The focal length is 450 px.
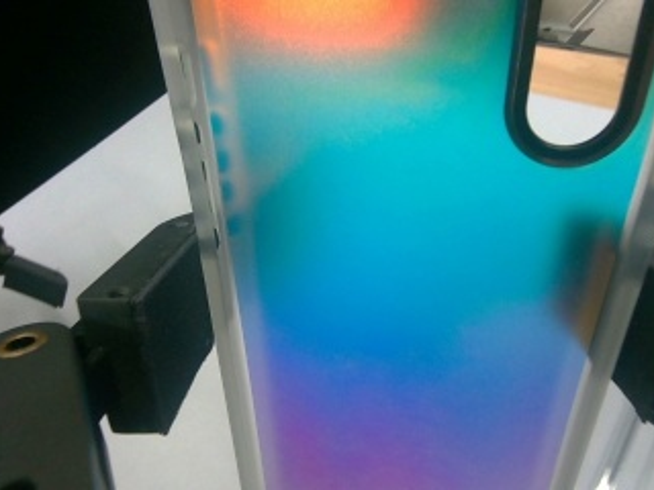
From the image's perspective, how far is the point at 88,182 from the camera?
498mm

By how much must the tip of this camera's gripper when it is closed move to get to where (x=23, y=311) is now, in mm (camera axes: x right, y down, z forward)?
(-274, 50, 283)

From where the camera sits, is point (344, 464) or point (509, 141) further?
point (344, 464)

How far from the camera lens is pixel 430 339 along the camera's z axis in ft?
0.256

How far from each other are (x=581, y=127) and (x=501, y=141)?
1.081ft

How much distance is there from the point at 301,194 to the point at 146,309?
0.030 m

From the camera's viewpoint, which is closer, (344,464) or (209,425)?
(344,464)

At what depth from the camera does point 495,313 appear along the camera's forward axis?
74 millimetres

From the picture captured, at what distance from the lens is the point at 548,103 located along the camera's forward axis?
360mm

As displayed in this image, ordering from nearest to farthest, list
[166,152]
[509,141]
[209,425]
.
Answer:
[509,141] < [209,425] < [166,152]

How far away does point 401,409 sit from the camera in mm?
86

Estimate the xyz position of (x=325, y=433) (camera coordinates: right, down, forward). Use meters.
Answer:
(0.000, 0.038, 0.090)

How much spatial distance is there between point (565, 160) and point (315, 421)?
66 millimetres

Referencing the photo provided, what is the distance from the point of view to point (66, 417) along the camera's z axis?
0.184ft

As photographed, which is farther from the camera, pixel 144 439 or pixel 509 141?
pixel 144 439

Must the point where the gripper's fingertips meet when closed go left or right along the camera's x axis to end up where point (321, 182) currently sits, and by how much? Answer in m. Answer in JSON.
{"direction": "left", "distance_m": 0.017}

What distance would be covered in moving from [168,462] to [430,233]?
0.263m

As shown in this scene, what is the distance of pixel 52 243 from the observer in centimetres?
44.6

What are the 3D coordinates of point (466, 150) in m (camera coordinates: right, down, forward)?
(0.020, -0.014, 0.063)

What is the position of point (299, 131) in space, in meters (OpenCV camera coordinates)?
(-0.004, -0.016, 0.065)

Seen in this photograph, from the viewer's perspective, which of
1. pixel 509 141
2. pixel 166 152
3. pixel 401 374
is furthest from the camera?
pixel 166 152

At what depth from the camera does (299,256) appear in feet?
0.241

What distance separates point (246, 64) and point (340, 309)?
0.136 ft

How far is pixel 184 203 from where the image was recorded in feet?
1.382

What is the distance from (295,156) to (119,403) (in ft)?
0.166

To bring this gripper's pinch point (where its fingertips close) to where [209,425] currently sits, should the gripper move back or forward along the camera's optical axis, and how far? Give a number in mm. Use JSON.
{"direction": "forward", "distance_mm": 164}

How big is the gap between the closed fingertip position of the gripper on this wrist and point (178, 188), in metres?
0.367
